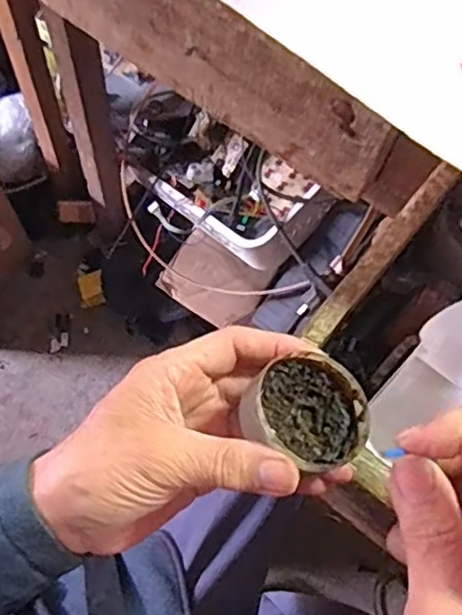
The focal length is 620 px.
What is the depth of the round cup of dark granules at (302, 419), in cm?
28.4
